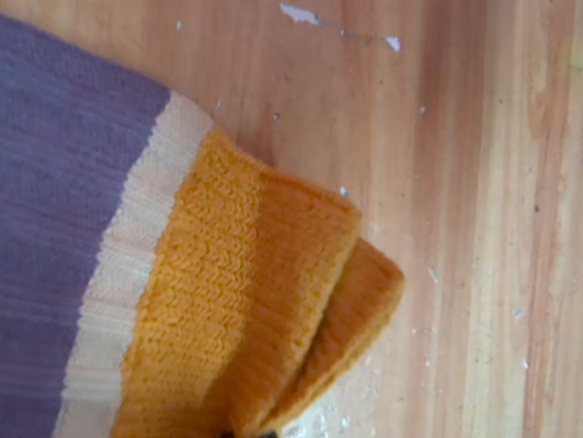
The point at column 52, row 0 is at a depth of 8.0 centimeters.
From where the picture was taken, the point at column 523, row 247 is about 16.1 centimeters away.
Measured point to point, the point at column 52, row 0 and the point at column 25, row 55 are 1.5 centimeters apart.
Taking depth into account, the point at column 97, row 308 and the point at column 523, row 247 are 15.0 centimeters apart.
